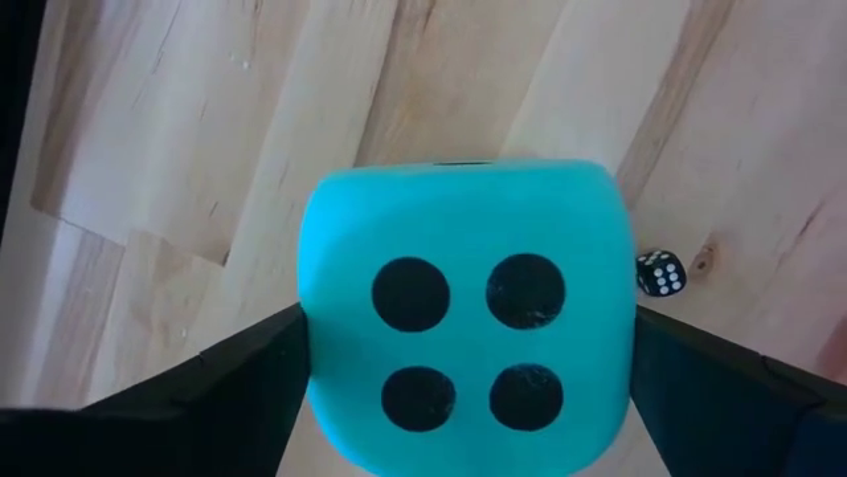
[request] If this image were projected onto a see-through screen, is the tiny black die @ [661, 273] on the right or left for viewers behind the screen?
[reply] left
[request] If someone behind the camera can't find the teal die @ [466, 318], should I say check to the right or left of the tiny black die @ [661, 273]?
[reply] left
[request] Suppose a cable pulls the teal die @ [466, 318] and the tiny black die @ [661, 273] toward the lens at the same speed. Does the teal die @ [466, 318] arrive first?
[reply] yes
